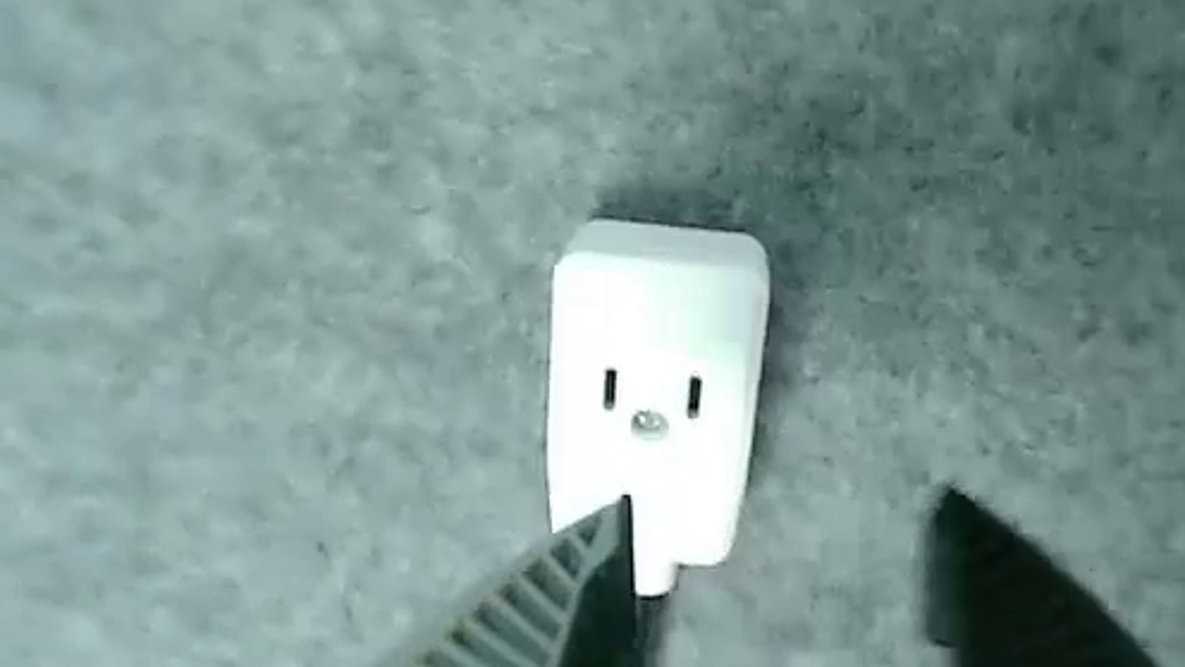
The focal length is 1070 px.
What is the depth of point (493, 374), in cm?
17.7
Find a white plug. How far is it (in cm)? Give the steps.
Position in the image: (658, 331)
Edge pixels: (551, 399), (753, 420)
Size in the image = sqrt((753 - 551)**2 + (420 - 399)**2) = 203 px
True size ~ 2.9 cm
Depth = focal length * true size / size in the image = 1070 * 2.9 / 203 = 15.3 cm
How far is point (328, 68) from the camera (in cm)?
16.3
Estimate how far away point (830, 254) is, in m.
0.170
